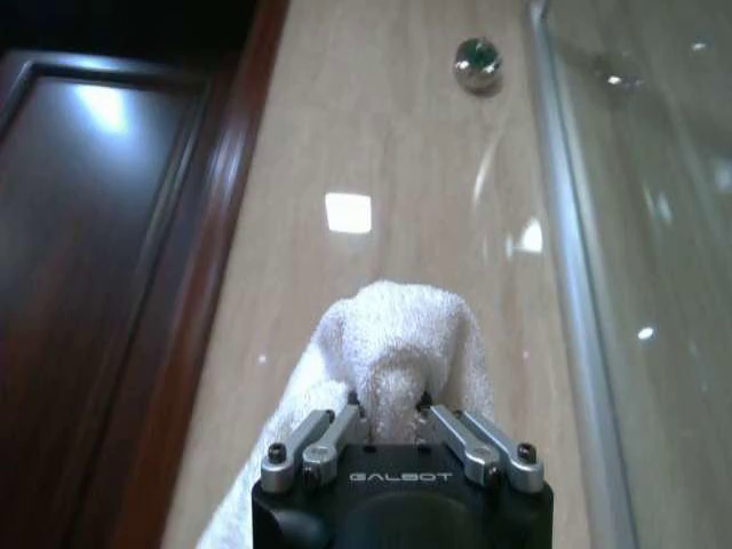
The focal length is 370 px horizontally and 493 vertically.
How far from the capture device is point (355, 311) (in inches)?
7.76

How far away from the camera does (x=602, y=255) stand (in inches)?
20.98

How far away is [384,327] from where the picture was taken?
0.183 meters

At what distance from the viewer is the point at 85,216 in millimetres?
723

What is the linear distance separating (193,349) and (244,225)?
0.165 meters

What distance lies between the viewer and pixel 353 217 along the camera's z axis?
591 mm

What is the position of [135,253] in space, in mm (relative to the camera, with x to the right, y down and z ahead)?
(-439, -34, 687)

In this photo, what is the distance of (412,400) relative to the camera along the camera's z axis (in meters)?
0.170

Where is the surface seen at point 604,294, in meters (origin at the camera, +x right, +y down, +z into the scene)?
(0.325, 0.017, 0.512)

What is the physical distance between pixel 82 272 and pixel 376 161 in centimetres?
56.1

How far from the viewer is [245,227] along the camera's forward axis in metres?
0.584

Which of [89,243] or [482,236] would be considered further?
[89,243]

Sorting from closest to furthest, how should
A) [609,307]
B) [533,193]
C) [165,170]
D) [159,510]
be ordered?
[159,510] < [609,307] < [533,193] < [165,170]

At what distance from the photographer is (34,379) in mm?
606

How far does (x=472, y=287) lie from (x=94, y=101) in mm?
886

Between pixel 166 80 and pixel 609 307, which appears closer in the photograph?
pixel 609 307

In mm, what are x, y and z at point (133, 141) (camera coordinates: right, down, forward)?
(-507, -219, 786)

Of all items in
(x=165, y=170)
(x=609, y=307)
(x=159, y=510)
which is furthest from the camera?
(x=165, y=170)

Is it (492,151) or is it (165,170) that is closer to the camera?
(492,151)

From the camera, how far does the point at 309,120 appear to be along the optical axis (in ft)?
2.193

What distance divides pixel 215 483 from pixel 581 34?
0.851 m

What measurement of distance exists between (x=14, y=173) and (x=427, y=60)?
2.848ft

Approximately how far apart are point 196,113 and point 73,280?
13.02 inches
